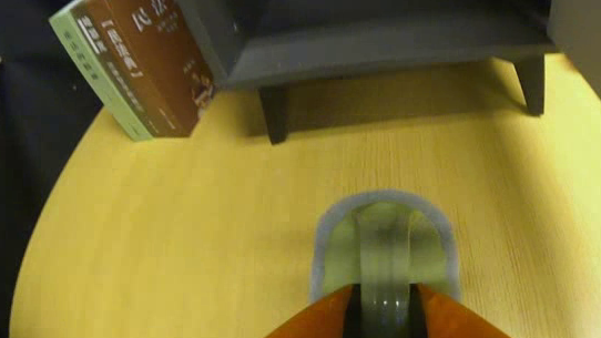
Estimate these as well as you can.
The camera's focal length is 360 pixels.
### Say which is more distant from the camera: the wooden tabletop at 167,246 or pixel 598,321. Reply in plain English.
The wooden tabletop at 167,246 is the more distant one.

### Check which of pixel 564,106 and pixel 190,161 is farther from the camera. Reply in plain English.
Probably pixel 190,161.

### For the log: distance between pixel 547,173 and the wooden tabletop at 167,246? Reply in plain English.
roughly 42.0 cm

